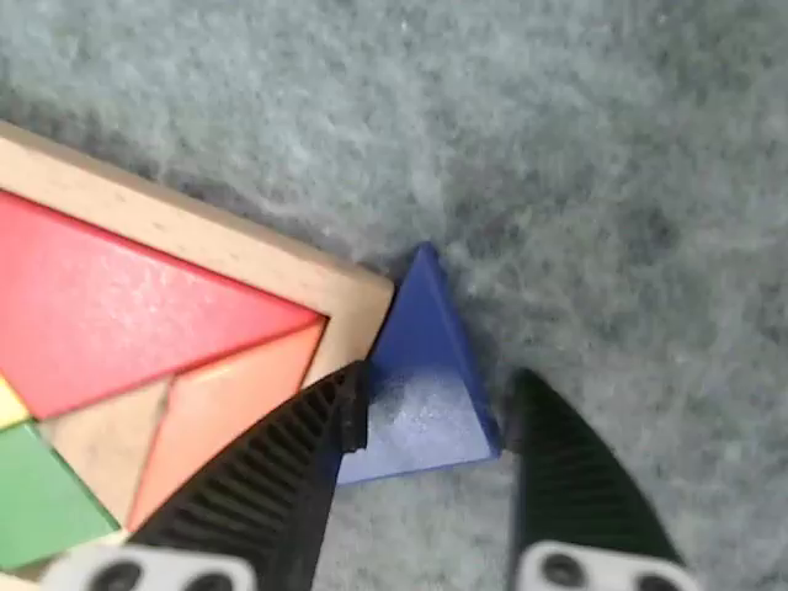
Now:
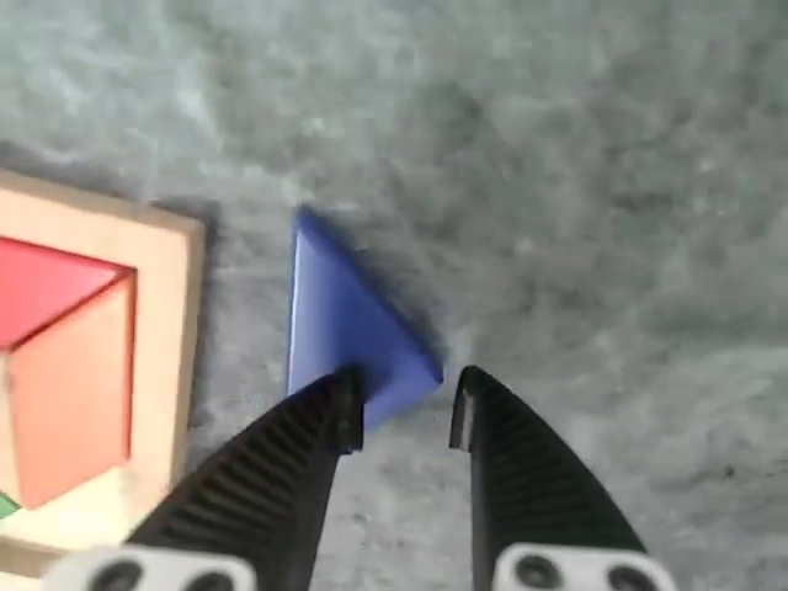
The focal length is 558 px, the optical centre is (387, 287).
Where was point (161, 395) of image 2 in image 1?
hidden
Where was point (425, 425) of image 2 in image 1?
hidden
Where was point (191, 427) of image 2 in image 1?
hidden
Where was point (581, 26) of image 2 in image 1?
out of view
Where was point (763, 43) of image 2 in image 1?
out of view
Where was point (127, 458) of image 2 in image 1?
hidden
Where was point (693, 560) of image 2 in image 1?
out of view
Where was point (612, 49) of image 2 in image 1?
out of view
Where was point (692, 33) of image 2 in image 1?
out of view
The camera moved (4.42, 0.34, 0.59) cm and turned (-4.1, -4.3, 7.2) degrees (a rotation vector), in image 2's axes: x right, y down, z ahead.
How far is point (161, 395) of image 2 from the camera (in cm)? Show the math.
Match in image 1: hidden, so can't triangulate
Depth ~ 12.7 cm
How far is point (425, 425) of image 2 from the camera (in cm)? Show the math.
Match in image 1: hidden, so can't triangulate
Depth ~ 13.0 cm
